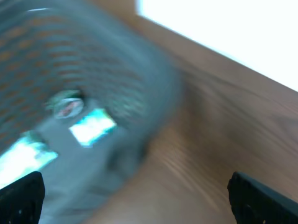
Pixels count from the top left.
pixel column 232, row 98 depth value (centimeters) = 51.2
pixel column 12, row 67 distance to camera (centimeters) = 32.2
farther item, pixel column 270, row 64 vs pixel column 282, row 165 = pixel column 270, row 64
